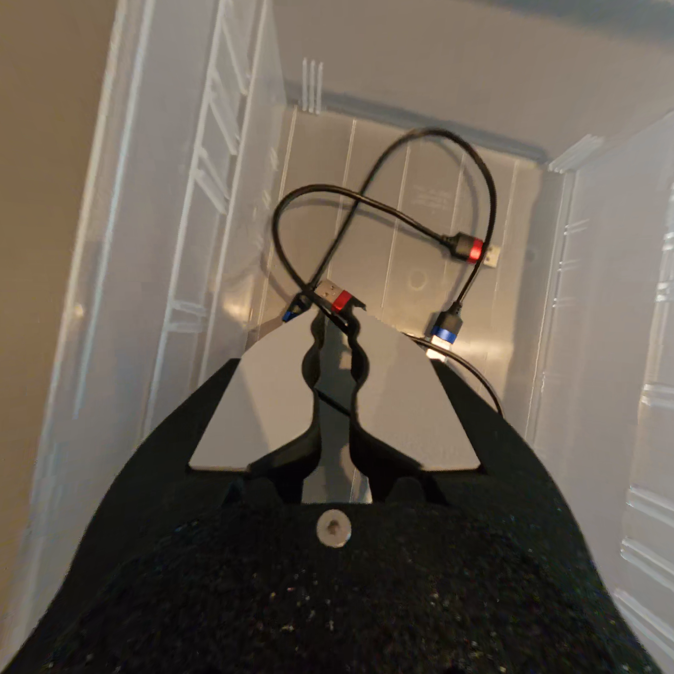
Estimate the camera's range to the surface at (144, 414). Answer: approximately 8.1 centimetres
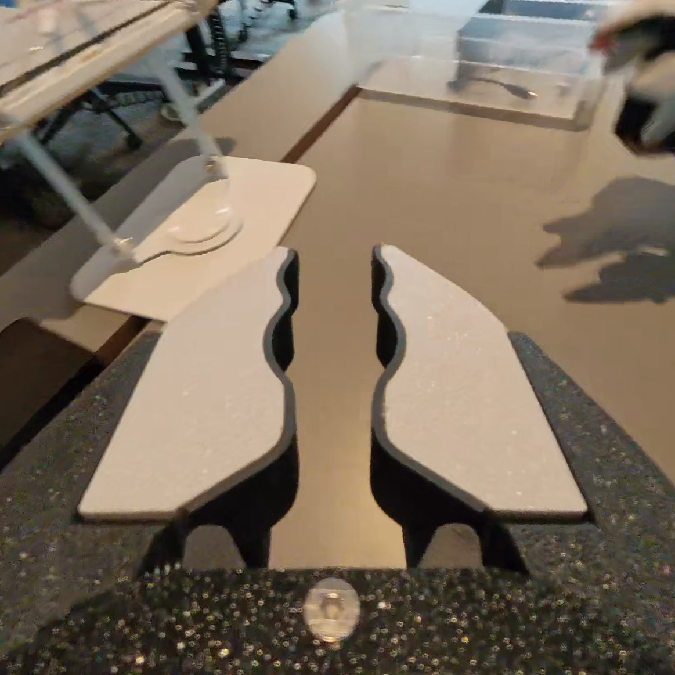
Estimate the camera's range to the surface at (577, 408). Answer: approximately 7.9 centimetres
